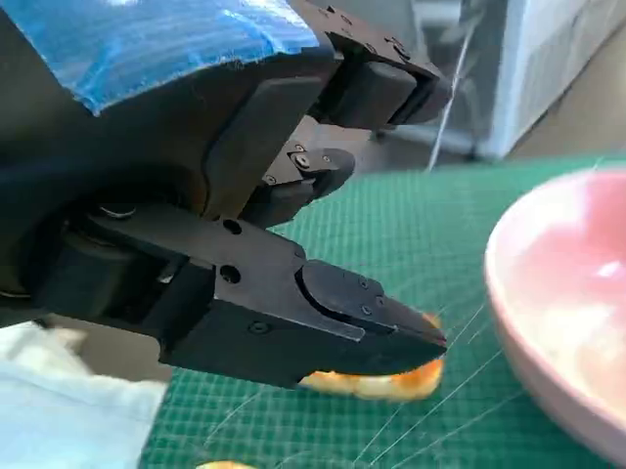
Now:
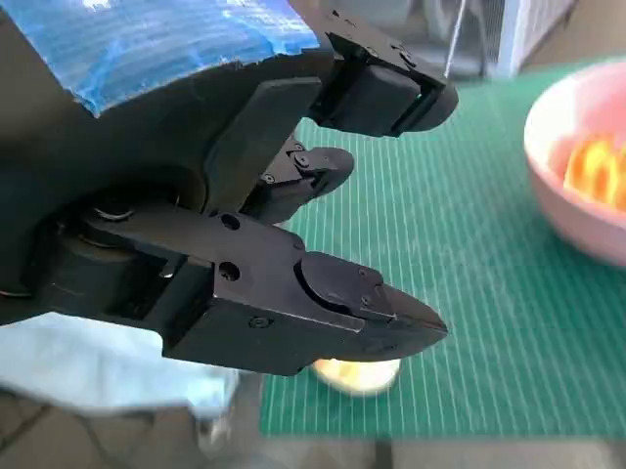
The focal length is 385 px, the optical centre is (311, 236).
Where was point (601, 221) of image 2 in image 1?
[606, 423]
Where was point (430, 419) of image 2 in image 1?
out of view
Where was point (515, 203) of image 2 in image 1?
[493, 338]
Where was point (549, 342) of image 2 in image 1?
out of view
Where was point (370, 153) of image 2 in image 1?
[325, 248]
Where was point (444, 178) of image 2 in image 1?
[407, 290]
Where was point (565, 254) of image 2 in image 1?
[557, 427]
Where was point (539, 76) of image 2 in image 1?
[531, 176]
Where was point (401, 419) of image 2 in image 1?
out of view
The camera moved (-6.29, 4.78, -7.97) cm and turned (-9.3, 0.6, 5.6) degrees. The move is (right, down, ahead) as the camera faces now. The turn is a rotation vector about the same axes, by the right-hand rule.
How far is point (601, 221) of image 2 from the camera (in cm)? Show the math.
Match in image 1: (606, 423)
Lens distortion: small
Without the rotation = (606, 423) rotated by (9.3, -0.6, -5.6) degrees = (596, 323)
Shift in y = 323 − 221 = 102 px
Pixels from centre = 323 − 236 = 87 px
Depth = (focal length × move down − pixels from centre × move ahead) / shift = (385 × 4.78 − 87 × (-7.97)) / 102 = (1840.3 − (-693.39)) / 102 = 2533.69 / 102 = 24.8 cm
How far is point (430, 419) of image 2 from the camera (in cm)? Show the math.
Match in image 1: out of view, so can't triangulate
Depth ≈ 28.2 cm
